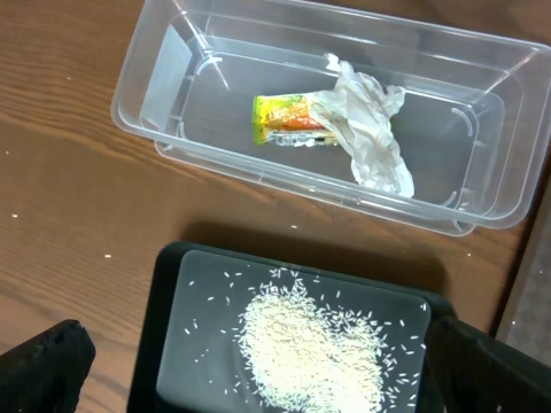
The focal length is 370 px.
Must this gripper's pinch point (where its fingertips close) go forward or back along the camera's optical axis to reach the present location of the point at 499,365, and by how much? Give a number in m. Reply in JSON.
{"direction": "back", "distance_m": 0.024}

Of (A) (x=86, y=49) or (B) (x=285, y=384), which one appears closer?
(B) (x=285, y=384)

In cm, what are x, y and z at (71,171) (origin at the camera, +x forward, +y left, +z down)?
(41.9, 23.7, -4.1)

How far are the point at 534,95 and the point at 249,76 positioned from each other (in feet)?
0.830

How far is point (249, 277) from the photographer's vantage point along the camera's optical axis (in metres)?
0.374

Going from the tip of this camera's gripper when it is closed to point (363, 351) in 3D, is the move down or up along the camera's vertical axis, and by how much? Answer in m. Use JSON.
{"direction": "down", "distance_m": 0.102}

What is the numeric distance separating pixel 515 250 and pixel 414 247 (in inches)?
3.44

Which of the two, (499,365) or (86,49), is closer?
(499,365)

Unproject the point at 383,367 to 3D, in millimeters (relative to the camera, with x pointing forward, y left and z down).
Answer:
(349, -100, 149)

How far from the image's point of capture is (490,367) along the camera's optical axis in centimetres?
7.4

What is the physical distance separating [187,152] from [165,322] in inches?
7.17

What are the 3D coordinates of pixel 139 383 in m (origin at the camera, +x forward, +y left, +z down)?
(0.355, 0.133, 0.174)

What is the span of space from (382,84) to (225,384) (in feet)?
1.100

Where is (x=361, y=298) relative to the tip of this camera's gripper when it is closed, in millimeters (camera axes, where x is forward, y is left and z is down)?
(263, -87, 54)

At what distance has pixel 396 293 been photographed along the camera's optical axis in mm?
355

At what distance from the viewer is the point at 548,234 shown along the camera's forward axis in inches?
13.64

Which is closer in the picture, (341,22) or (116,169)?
(341,22)

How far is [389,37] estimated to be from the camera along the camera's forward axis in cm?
30.5

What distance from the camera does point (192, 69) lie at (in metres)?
0.400

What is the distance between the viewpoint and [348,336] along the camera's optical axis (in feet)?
1.167

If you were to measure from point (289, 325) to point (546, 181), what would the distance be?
27.3 centimetres

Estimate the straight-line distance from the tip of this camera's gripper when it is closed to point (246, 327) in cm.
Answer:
28.9

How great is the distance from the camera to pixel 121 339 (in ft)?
1.278

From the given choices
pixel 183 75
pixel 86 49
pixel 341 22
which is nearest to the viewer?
pixel 341 22

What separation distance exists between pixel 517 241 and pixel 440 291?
82mm

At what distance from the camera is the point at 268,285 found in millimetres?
371

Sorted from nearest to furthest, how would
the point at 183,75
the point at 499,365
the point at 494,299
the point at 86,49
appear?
the point at 499,365
the point at 494,299
the point at 183,75
the point at 86,49
